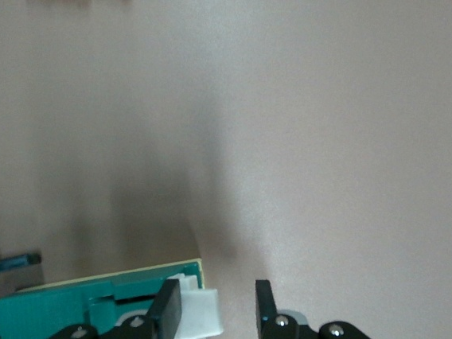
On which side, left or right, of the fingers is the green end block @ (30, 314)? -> left
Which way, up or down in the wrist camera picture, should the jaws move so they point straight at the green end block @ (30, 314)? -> down
